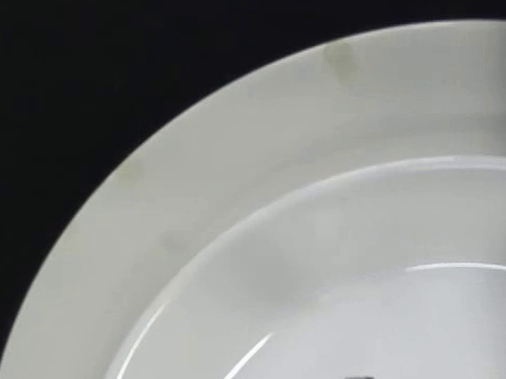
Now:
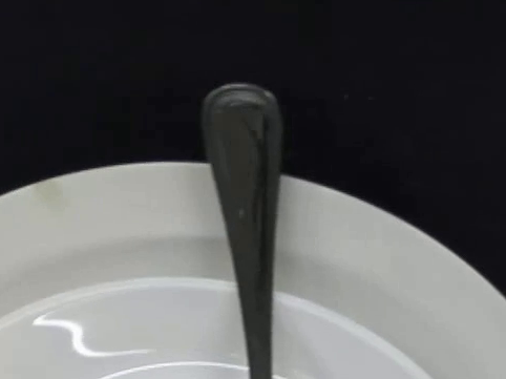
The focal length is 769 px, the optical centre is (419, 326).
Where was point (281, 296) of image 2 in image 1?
out of view
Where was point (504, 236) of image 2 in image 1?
out of view
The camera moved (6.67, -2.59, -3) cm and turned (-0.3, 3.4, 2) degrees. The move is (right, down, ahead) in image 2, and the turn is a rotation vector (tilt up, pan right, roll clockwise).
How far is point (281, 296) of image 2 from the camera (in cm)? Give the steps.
Match in image 1: out of view, so can't triangulate
Depth ≈ 20.4 cm
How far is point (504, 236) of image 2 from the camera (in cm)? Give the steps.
Match in image 1: out of view, so can't triangulate
Depth ≈ 22.7 cm
